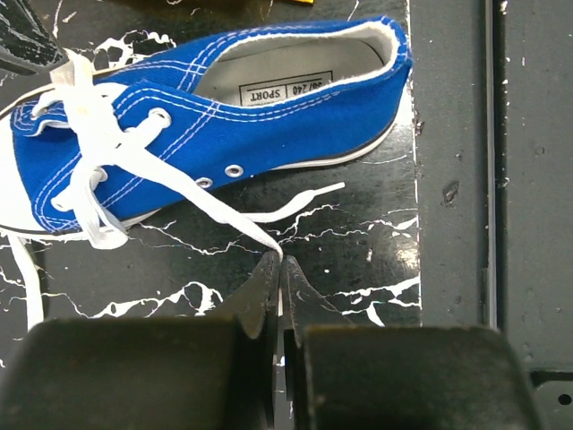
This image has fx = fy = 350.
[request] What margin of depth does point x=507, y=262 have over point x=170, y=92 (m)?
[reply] How much farther point x=507, y=262 is than point x=170, y=92 from the camera: 0.048 m.
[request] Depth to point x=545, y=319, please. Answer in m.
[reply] The distance from the camera to point x=545, y=319 is 0.185 m.
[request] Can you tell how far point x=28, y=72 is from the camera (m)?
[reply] Relative to the camera, point x=28, y=72 sits at a depth of 0.164 m.
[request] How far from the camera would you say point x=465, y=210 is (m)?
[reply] From the lens, point x=465, y=210 is about 0.193 m away.
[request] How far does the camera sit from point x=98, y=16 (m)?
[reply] Point x=98, y=16 has a depth from the camera of 0.210 m.
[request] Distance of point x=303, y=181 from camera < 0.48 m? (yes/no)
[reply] yes
